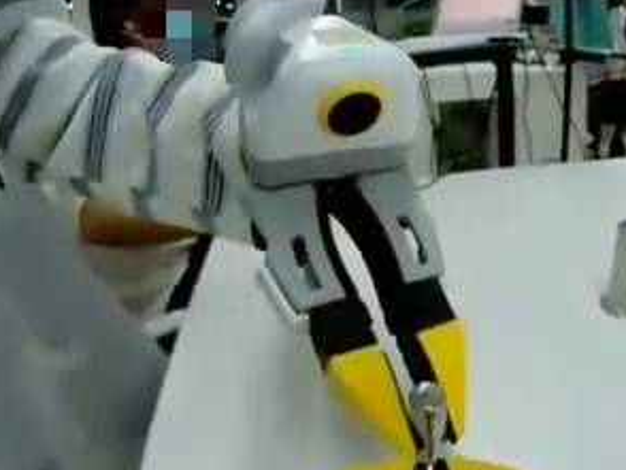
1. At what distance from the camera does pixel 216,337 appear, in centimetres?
31.8 centimetres
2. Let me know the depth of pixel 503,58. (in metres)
0.755 metres
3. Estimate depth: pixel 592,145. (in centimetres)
193.3 centimetres
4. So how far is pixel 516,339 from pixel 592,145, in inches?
85.3 inches
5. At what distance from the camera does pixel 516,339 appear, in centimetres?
25.5 centimetres
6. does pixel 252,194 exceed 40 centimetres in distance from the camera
No
